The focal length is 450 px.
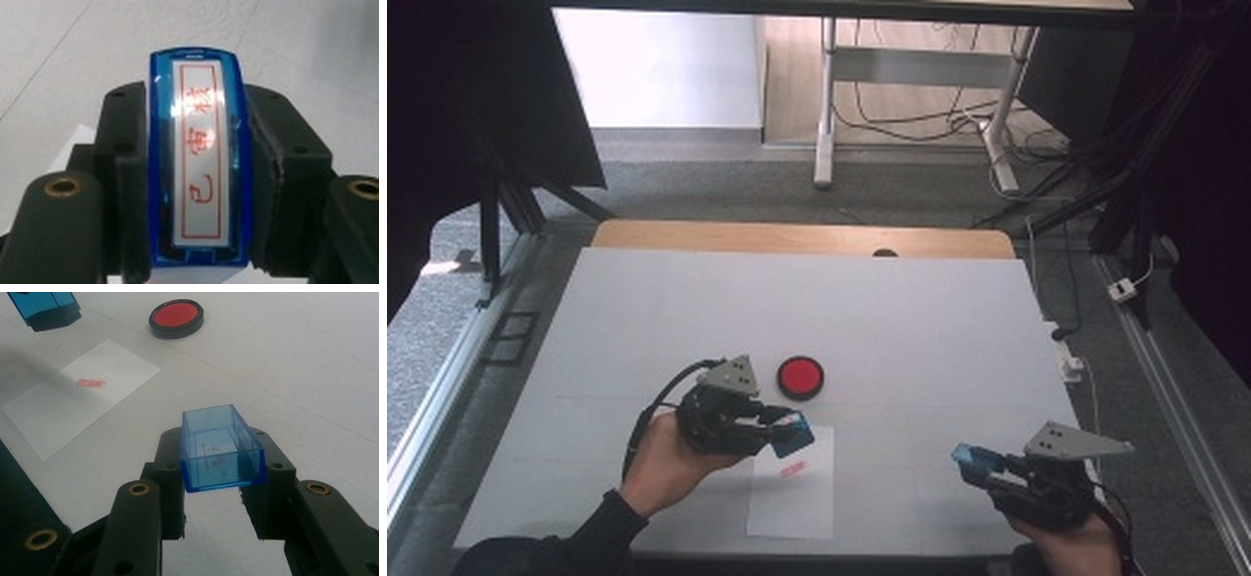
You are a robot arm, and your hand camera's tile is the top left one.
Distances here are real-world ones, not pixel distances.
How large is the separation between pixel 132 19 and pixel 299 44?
10.8cm

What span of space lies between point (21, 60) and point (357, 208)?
0.207 metres

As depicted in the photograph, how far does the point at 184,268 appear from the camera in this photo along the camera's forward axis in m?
0.100

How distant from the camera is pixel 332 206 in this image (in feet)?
0.257

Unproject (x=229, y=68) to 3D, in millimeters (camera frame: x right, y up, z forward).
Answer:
(9, 17, 107)

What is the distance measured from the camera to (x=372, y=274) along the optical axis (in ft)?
0.205

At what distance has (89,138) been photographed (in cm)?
22.1

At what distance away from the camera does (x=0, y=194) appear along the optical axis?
195mm

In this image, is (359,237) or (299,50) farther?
(299,50)

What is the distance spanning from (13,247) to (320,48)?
0.272 m

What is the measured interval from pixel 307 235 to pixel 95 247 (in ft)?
0.150

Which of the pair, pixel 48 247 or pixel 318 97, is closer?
pixel 48 247

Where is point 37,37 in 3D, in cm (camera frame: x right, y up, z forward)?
(-8.4, 5.8, 24.7)

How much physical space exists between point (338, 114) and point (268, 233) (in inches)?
7.84

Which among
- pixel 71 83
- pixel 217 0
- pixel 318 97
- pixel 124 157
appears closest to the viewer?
pixel 124 157

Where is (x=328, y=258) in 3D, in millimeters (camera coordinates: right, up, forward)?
(25, -21, 82)

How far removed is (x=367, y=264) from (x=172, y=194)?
44mm

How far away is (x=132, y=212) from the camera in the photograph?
87mm

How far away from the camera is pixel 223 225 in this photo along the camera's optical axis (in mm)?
98

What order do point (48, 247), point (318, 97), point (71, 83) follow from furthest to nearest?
1. point (318, 97)
2. point (71, 83)
3. point (48, 247)

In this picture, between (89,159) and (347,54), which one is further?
(347,54)

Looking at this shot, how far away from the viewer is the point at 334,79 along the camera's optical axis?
287mm

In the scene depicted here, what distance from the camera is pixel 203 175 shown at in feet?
0.320
